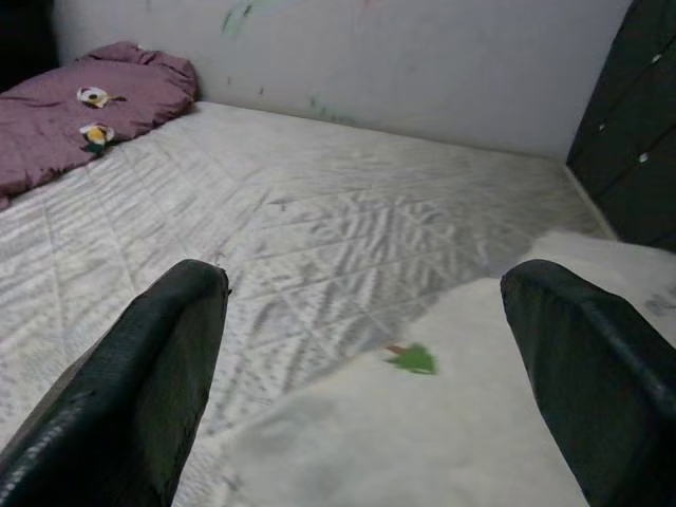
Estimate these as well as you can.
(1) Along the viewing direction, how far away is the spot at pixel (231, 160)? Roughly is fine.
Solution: 1053mm
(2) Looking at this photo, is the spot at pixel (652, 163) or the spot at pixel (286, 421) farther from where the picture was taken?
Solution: the spot at pixel (652, 163)
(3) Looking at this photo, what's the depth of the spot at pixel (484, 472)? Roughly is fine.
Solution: 316mm
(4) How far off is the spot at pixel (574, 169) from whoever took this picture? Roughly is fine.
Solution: 1184mm
